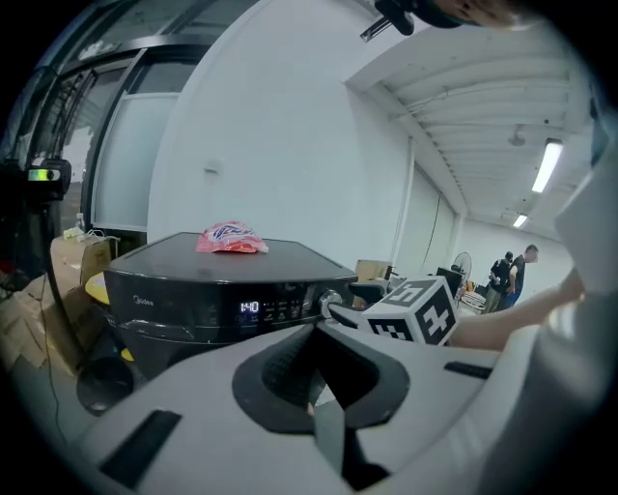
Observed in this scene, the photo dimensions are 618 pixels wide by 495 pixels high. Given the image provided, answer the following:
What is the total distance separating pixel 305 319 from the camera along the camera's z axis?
30.8cm

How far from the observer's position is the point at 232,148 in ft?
2.41

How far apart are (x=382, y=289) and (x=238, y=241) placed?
40.7 centimetres

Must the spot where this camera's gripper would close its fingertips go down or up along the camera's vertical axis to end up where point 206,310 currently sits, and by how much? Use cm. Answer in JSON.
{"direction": "down", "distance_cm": 5.3}

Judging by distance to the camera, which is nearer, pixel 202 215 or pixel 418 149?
pixel 202 215

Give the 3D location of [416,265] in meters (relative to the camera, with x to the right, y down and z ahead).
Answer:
(1.981, 0.294, 2.360)

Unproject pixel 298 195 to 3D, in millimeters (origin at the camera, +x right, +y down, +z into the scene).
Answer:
(-82, -384, 998)

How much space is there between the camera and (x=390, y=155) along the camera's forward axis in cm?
128.6

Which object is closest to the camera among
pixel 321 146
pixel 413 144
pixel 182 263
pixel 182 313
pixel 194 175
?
pixel 182 313

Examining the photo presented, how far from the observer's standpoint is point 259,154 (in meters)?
0.81

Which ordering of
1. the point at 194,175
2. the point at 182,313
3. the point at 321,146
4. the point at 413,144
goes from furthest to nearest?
the point at 413,144 → the point at 321,146 → the point at 194,175 → the point at 182,313

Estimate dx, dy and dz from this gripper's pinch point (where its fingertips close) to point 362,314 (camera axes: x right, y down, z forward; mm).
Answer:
(53, 23, 46)

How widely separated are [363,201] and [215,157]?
1208 millimetres

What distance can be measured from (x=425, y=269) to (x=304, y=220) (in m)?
3.01

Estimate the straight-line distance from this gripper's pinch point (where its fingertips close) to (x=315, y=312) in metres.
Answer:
0.23

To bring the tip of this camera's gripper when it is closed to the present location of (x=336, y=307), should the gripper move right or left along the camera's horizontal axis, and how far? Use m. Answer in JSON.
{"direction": "right", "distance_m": 0.039}

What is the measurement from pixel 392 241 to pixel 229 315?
178.7 centimetres

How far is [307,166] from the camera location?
96.8 centimetres

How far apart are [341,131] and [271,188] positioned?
0.77 metres

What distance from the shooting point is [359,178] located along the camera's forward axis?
1.18 metres

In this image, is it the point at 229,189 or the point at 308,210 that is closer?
the point at 229,189

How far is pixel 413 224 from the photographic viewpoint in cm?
198.4

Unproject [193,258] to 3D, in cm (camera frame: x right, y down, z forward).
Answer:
(-27.0, 2.1, 28.4)

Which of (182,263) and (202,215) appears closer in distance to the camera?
(182,263)

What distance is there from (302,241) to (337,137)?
891mm

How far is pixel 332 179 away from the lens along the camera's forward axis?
1.08 meters

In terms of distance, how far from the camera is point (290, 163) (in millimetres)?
912
